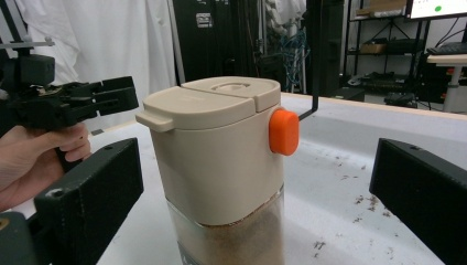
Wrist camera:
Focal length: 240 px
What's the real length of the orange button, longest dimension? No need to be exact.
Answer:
2 cm.
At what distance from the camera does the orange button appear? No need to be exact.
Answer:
10 cm.
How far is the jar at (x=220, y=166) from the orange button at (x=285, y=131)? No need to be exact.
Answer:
3 cm.
